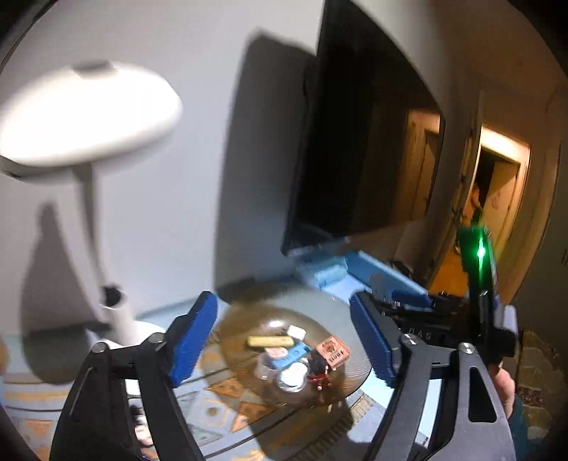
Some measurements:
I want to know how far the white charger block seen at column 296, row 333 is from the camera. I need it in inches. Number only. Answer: 15.3
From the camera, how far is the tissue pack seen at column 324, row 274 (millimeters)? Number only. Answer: 562
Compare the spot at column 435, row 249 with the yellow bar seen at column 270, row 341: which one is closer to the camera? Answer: yellow bar seen at column 270, row 341
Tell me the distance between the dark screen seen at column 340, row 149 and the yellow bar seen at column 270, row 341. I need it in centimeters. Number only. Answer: 37.1
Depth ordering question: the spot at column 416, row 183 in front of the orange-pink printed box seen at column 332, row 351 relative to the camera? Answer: Nope
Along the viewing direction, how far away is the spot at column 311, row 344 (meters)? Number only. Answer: 0.397
